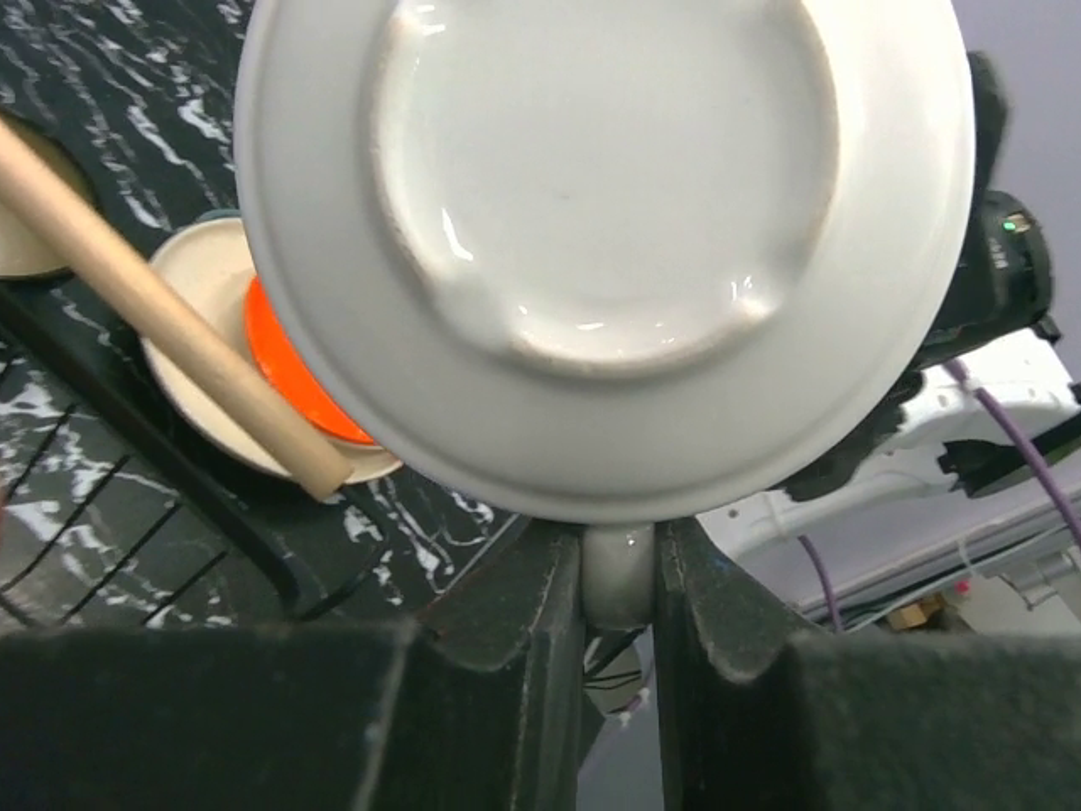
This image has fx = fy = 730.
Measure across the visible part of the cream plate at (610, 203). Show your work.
Actual span ≈ 10.1 cm
Edges: (257, 261), (955, 261)
Apparent span = 955 - 257 = 698 px
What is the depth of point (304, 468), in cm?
26.9
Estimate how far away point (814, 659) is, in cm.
3.3
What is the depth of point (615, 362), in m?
0.10
